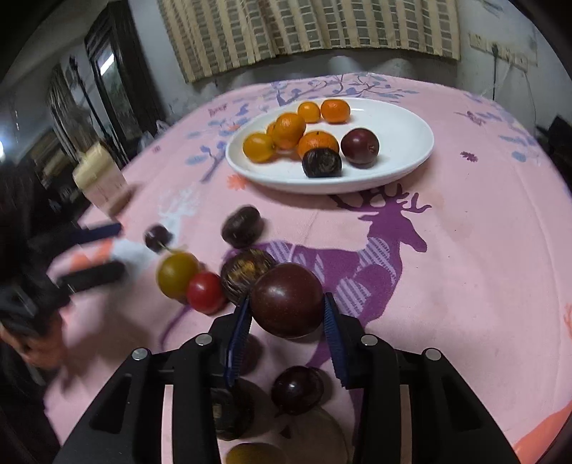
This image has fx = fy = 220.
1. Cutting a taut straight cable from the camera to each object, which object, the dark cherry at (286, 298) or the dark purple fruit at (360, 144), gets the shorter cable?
The dark cherry
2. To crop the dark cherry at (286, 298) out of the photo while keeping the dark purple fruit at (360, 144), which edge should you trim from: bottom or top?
Bottom
